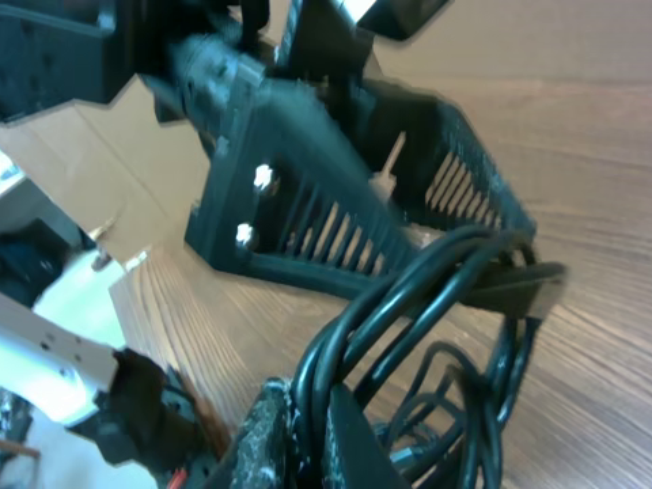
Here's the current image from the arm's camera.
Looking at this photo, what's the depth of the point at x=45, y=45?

18.8 cm.

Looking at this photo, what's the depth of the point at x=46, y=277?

341.8 cm.

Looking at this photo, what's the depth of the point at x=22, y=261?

336.2 cm.

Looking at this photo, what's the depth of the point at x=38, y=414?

209.8 cm.

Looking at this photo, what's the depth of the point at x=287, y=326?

60.3 cm.

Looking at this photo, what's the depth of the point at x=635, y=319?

39.9 cm.

